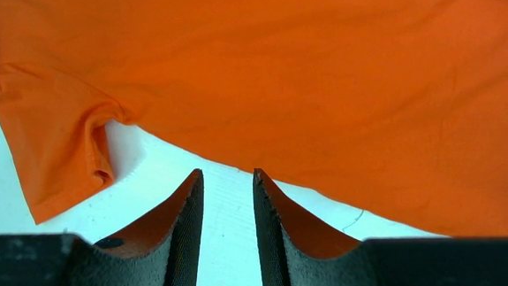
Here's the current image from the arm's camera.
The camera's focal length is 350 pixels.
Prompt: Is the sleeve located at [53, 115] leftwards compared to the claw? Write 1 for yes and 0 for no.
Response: 1

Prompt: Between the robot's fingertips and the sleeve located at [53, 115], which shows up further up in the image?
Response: The sleeve located at [53, 115] is further up in the image.

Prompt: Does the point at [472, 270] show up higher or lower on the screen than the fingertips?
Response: In the photo, the point at [472, 270] appears lower than the fingertips.

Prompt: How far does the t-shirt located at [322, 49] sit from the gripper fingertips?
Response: It's 20.0 cm.

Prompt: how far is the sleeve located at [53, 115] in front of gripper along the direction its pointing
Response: 16.5 cm from the fingertips.

